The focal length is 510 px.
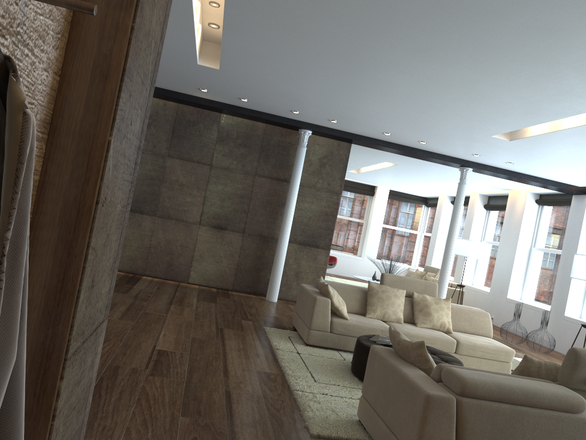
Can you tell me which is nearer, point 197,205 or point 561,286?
point 197,205

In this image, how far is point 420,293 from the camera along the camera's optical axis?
21.8ft

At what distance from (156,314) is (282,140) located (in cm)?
396

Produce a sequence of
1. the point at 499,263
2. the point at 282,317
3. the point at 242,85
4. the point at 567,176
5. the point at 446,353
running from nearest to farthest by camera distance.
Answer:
the point at 446,353
the point at 242,85
the point at 282,317
the point at 567,176
the point at 499,263

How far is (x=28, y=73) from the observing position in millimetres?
771

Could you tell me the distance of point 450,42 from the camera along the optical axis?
401 centimetres

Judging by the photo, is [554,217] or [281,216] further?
[554,217]

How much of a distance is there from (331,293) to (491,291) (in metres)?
7.11

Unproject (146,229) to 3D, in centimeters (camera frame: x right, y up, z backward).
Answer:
(-241, -16, -834)

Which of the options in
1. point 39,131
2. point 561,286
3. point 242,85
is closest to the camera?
point 39,131

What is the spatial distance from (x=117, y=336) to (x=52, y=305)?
4.06 meters

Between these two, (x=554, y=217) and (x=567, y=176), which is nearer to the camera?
(x=567, y=176)

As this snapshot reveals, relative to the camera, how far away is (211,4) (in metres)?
4.98

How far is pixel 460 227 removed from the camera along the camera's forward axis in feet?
46.9

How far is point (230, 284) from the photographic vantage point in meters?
8.59

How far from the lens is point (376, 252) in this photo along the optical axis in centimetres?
1607

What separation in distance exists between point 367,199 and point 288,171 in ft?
26.4

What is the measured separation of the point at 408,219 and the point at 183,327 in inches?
481

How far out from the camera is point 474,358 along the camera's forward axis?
6029 mm

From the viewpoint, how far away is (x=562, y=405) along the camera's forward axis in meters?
2.91

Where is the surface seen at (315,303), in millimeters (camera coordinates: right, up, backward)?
(254, -941, -5694)

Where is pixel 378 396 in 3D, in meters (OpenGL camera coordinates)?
(0.57, -1.18, -3.41)

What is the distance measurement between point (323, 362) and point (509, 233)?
7.73 meters
